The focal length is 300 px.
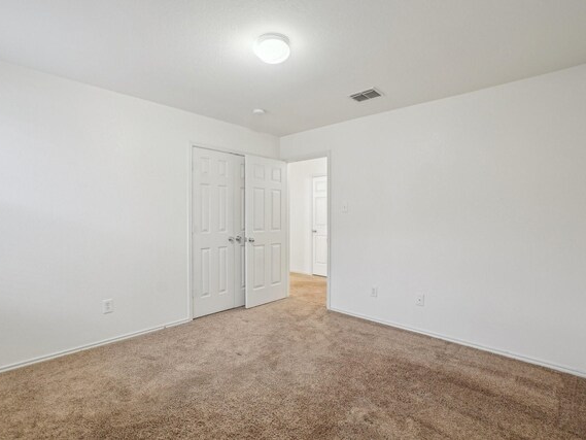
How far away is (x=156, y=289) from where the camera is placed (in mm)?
3178

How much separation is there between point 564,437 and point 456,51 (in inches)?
98.0

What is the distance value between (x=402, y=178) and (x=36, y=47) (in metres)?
3.39

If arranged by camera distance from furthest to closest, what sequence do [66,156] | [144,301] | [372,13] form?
[144,301] → [66,156] → [372,13]

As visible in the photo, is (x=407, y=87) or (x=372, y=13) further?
(x=407, y=87)

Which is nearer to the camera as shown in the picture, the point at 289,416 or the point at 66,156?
the point at 289,416

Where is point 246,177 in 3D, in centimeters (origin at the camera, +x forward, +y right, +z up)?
(398, -62, 56)

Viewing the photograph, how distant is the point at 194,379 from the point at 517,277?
2.80 metres

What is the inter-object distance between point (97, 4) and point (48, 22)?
0.43 m

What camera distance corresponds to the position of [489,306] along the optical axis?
2.82 meters

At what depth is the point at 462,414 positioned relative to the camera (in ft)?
6.23

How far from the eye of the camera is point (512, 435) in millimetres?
1735

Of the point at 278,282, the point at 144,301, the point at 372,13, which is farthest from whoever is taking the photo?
the point at 278,282

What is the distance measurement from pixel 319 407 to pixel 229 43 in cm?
248

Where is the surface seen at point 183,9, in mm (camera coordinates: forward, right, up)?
(1732, -639, 1224)

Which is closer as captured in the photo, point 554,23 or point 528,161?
point 554,23

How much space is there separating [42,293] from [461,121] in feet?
13.3

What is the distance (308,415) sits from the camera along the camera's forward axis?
6.03 feet

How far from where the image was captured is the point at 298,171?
21.0 ft

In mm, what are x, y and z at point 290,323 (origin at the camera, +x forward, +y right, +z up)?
(3460, -30, -1182)

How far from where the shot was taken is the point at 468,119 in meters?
2.93

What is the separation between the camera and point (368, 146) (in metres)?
3.63

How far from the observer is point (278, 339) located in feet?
9.79
